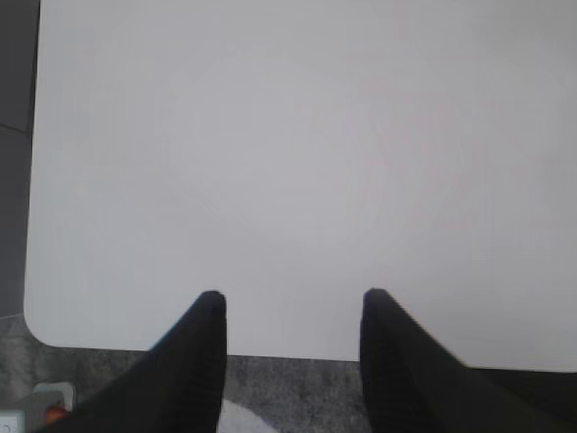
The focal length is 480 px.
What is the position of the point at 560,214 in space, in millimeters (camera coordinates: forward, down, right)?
(310, -2, 172)

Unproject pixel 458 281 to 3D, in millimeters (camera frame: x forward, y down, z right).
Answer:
(319, 42, 110)

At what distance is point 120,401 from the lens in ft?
0.24

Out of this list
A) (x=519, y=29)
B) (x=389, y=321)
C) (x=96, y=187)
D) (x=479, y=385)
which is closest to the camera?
(x=479, y=385)

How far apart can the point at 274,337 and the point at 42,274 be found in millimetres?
185

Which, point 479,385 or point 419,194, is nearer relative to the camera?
point 479,385

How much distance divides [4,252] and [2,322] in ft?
1.31

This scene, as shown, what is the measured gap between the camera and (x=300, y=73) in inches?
13.58

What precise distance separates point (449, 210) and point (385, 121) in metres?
0.07

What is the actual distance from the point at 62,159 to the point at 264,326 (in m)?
0.20

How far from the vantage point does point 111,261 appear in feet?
1.19

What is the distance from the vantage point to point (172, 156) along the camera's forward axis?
0.36 metres

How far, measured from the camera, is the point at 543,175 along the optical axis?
31.3 centimetres

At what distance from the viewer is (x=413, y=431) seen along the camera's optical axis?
0.266ft

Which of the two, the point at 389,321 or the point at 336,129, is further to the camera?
the point at 336,129

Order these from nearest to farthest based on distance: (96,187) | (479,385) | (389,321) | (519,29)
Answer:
(479,385), (389,321), (519,29), (96,187)

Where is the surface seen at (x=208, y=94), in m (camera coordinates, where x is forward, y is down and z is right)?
(0.356, -0.090, -0.059)

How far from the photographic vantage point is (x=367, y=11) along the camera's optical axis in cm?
33.9

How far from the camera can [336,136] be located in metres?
0.34

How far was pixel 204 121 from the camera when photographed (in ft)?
1.17

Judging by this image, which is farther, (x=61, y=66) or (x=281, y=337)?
(x=61, y=66)

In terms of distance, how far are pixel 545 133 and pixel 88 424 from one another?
1.063 feet

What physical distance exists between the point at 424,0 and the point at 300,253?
0.20m
